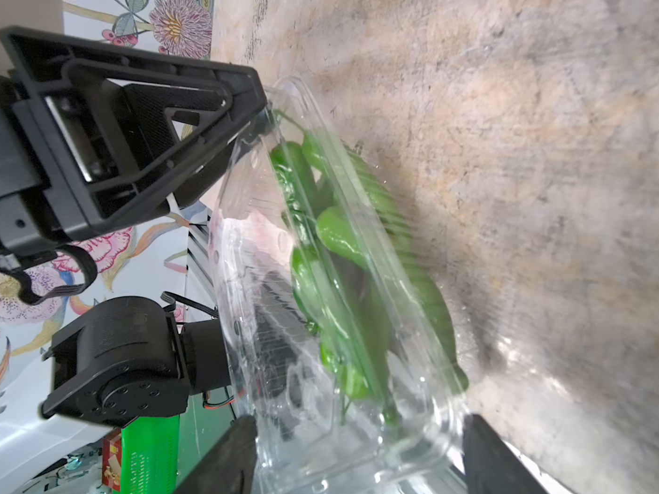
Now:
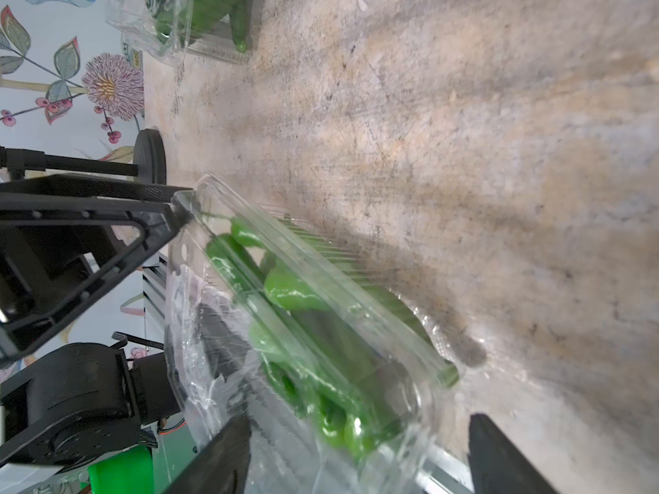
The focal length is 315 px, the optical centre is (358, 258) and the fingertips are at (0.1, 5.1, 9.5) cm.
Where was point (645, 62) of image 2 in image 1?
out of view
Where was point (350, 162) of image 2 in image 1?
[523, 124]
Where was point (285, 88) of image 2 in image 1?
[420, 24]
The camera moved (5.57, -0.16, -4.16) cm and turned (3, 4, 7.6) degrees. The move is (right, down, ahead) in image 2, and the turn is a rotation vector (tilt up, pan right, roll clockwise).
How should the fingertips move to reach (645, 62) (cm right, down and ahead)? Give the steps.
Match in image 1: out of view, so can't triangulate
Depth by eye ≈ 9.1 cm
Right of the camera ≈ 8.3 cm
Down from the camera ≈ -5.3 cm
Offset = (right, down, depth) - fingertips = (8.3, -5.3, 9.1) - (0.1, 5.1, 9.5) = (8.2, -10.4, -0.4) cm
Between the fingers? no
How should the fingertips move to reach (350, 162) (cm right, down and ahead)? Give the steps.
Match in image 1: (523, 124)
Lens distortion: small
Without the rotation = (523, 124) rotated by (-3, -4, -7.6) degrees = (476, 129)
Shift in x = 476 - 350 = 126 px
Pixels from centre = 476 - 358 = 118 px
Depth = (focal length × move right - pixels from centre × move ahead) / shift = (315 × 5.57 - 118 × (-4.16)) / 126 = (1754.55 - (-490.88)) / 126 = 2245.43 / 126 = 17.8 cm
Right of the camera ≈ -0.4 cm
Down from the camera ≈ -5.1 cm
Offset = (right, down, depth) - fingertips = (-0.4, -5.1, 17.8) - (0.1, 5.1, 9.5) = (-0.5, -10.2, 8.3) cm
Between the fingers? no
